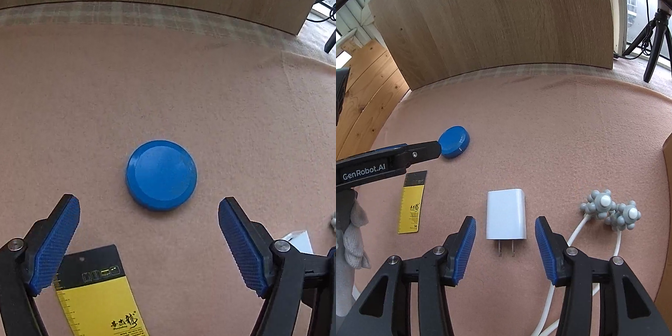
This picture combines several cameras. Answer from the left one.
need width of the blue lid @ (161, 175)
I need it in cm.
5.0 cm.
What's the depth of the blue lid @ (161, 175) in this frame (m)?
0.156 m.
